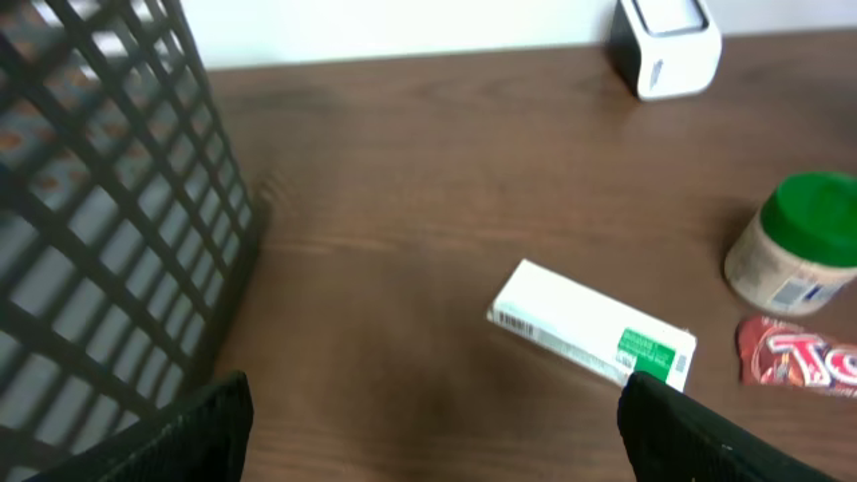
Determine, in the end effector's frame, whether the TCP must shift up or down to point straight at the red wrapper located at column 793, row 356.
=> Down.
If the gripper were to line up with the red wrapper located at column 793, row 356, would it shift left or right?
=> Right.
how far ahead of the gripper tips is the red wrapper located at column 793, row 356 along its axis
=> 14.7 cm.
